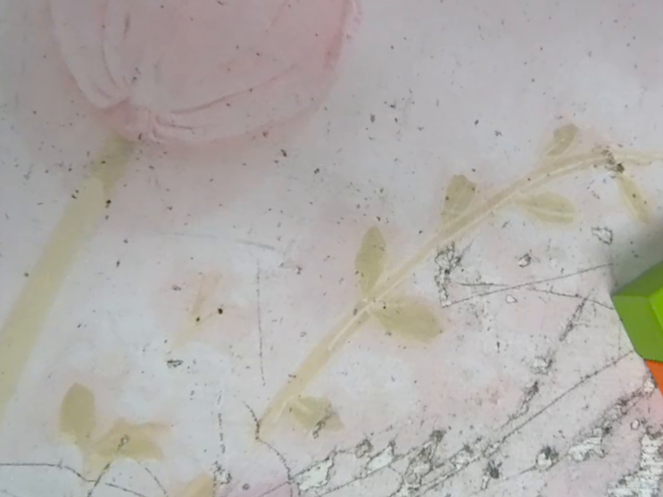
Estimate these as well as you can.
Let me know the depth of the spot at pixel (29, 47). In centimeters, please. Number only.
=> 23.9
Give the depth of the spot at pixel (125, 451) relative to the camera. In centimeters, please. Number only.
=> 23.2
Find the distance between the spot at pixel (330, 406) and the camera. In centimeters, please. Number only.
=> 24.0
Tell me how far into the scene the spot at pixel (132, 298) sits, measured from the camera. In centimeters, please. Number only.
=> 23.6
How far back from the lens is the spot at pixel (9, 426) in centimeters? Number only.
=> 23.0
